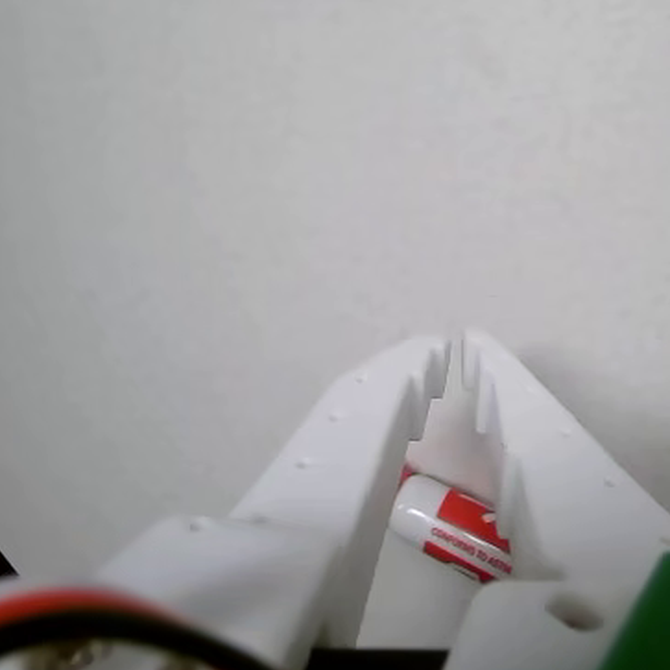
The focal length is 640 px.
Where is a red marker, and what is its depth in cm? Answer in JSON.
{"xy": [453, 526], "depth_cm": 16.8}
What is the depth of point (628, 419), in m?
0.158
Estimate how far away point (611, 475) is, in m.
0.086
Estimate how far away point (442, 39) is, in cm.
16.0
